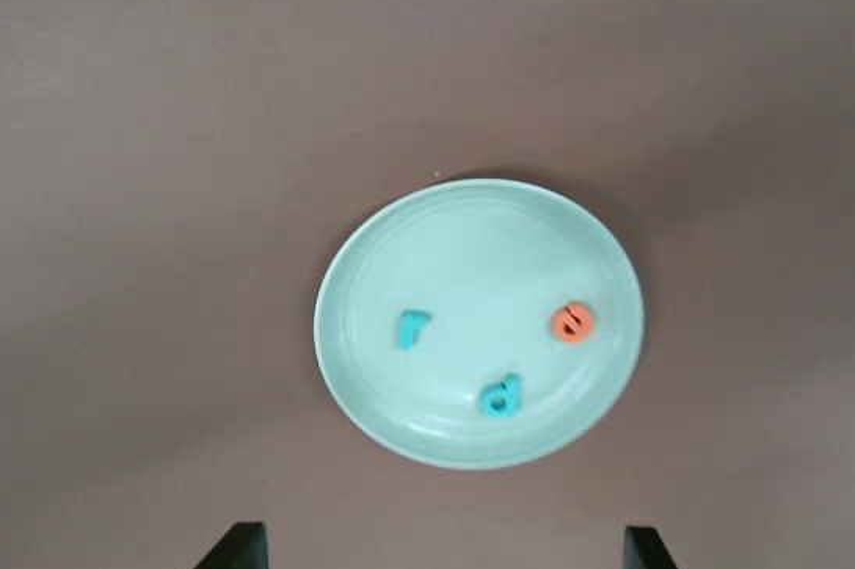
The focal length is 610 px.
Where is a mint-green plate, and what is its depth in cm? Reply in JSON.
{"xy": [485, 254], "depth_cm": 36.6}
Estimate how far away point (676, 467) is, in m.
0.460
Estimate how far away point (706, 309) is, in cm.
39.8
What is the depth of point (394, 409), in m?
0.405
